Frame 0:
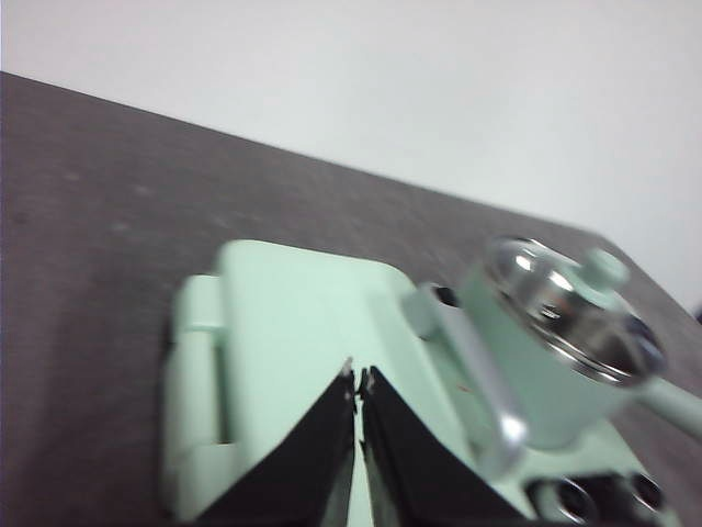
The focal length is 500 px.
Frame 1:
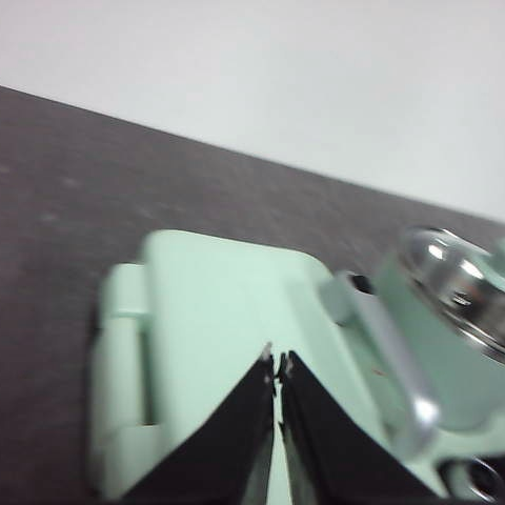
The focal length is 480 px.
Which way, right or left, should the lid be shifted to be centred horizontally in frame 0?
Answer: left
